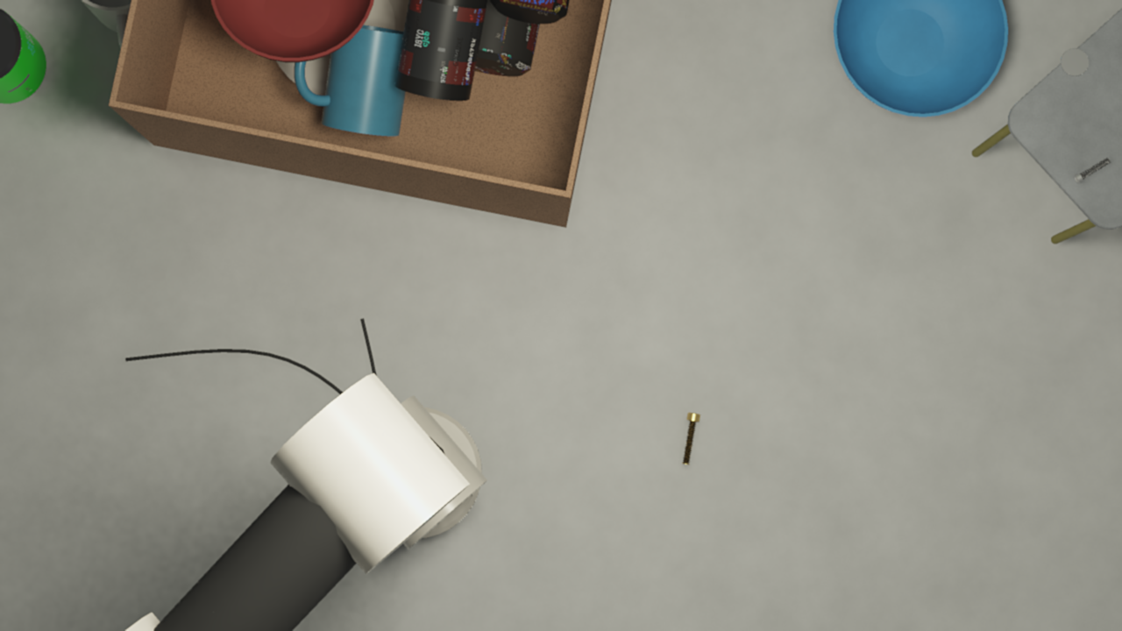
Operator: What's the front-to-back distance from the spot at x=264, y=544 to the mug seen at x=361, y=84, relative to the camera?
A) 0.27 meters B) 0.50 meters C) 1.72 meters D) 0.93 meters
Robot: B
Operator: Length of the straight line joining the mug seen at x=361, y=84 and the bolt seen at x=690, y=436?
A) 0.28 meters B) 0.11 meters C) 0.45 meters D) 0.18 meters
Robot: C
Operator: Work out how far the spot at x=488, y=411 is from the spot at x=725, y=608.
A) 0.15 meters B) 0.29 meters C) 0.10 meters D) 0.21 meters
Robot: B
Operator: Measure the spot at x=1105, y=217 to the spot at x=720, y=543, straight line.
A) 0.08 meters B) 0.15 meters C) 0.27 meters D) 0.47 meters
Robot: D
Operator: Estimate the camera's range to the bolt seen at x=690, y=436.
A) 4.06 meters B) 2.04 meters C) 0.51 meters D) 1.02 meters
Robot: B
